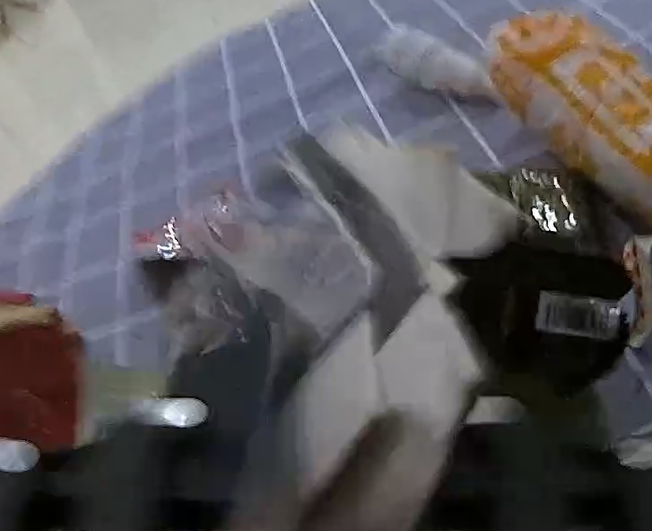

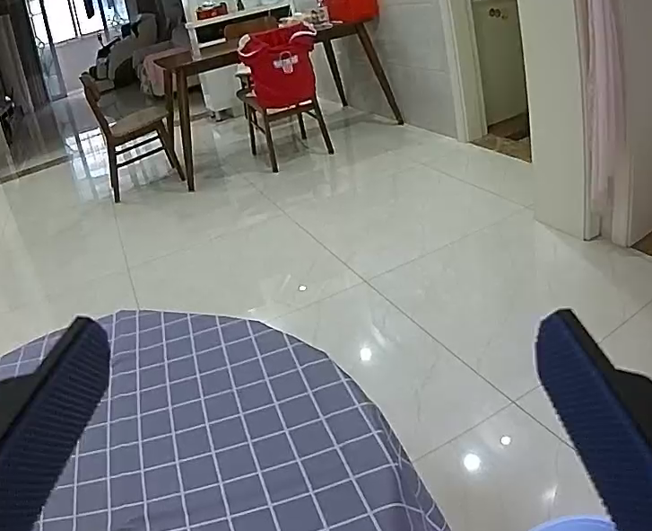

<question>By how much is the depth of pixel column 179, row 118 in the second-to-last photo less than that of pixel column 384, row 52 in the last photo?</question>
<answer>295.2 cm</answer>
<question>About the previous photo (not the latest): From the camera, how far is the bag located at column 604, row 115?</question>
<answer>about 16.5 cm</answer>
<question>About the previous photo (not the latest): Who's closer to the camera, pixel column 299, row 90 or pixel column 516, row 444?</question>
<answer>pixel column 516, row 444</answer>
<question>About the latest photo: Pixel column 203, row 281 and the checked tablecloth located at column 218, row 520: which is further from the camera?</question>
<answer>pixel column 203, row 281</answer>
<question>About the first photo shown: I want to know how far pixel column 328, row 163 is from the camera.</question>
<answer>about 13.8 cm</answer>
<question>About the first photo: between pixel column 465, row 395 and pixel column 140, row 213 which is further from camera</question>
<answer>pixel column 140, row 213</answer>
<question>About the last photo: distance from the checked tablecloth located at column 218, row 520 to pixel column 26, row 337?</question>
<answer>about 192.1 cm</answer>
